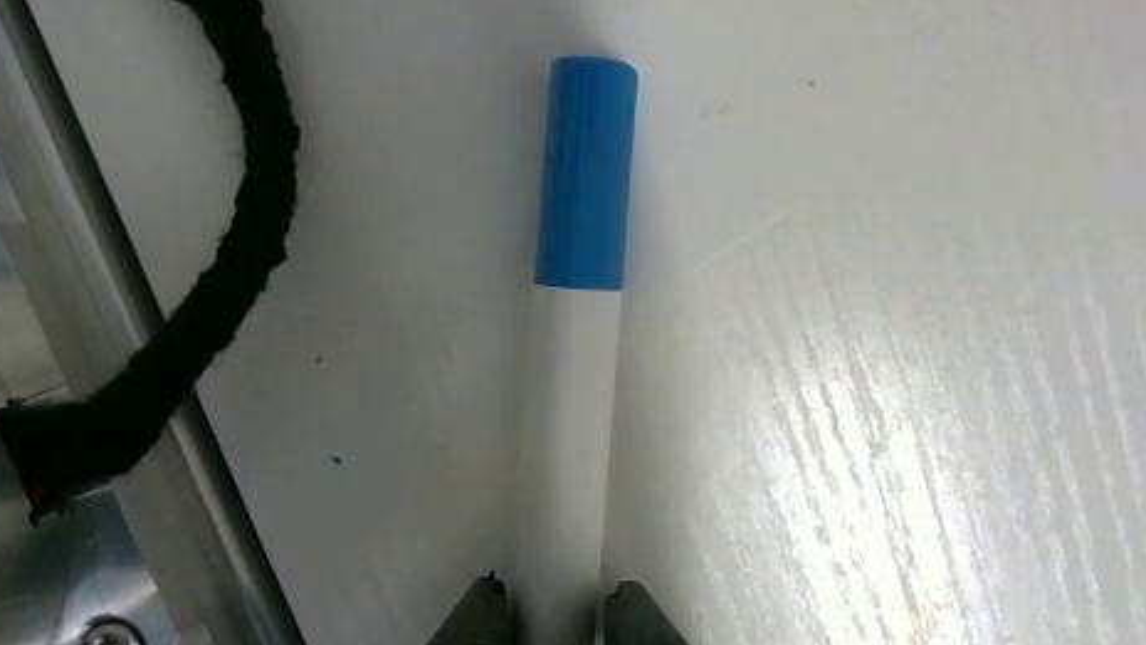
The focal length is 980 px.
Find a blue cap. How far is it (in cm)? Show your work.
Pixel: (591, 105)
Edges: (579, 289), (595, 57)
Size in pixels = √((595 - 579)² + (289 - 57)²) = 233 px
Actual size ≈ 3.0 cm
Distance = focal length · actual size / size in pixels = 980 · 3.0 / 233 = 12.6 cm
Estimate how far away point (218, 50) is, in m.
0.14
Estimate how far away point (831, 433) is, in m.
0.14
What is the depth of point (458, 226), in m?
0.14
